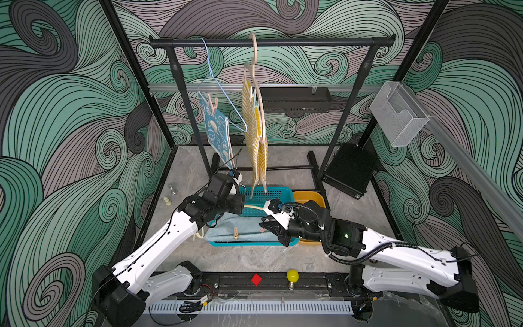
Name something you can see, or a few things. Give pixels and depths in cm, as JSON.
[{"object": "black clothes rack", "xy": [321, 169], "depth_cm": 97.6}, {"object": "silver chess pawn", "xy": [174, 191], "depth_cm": 100.4}, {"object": "yellow striped towel", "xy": [258, 150], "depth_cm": 63.2}]
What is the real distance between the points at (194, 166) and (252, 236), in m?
0.567
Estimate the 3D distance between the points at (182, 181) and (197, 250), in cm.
38.2
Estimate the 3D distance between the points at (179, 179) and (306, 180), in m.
0.687
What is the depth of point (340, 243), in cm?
48.3
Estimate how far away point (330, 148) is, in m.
0.864
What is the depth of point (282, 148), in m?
1.226
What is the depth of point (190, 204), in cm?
52.1
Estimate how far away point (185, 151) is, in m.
1.213
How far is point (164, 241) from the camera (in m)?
0.452
